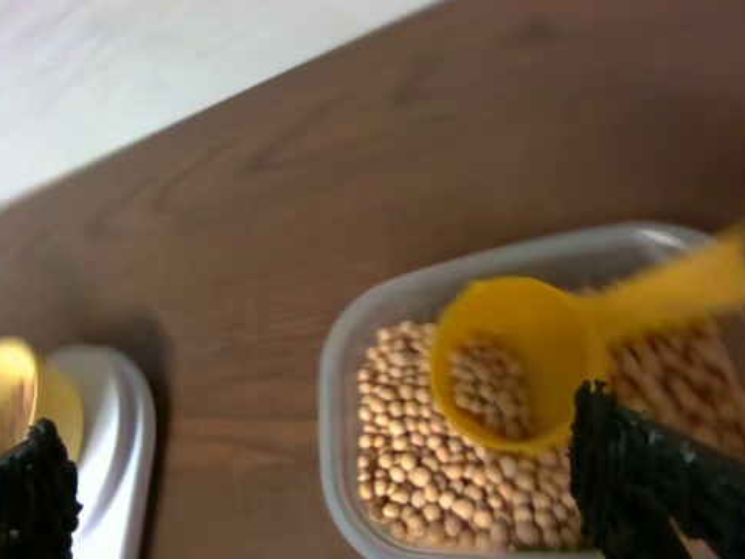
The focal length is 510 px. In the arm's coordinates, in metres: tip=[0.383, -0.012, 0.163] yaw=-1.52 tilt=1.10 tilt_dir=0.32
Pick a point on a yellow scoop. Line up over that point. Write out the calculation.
Yellow scoop: pixel (557, 326)
Spot straight below the gripper: (451, 539)
Offset right in the image: about 0.053 m
Offset up in the image: about 0.067 m
Image right, in the arm's axes = (cos(yaw), sin(yaw)) = (cos(-1.52), sin(-1.52)) = (0.051, -0.999)
Image up, in the arm's axes = (-sin(yaw), cos(yaw)) = (0.999, 0.051)
Move = offset right * image right + offset up * image up = 0.053 * (0.051, -0.999) + 0.067 * (0.999, 0.051) = (0.070, -0.050) m
Target = tip + move = (0.383, -0.012) + (0.070, -0.050) = (0.453, -0.062) m
Distance to move = sqrt(0.070^2 + (-0.050)^2) = 0.086 m
Lined up already (within 0.02 m)? 0.086 >= 0.02, so no
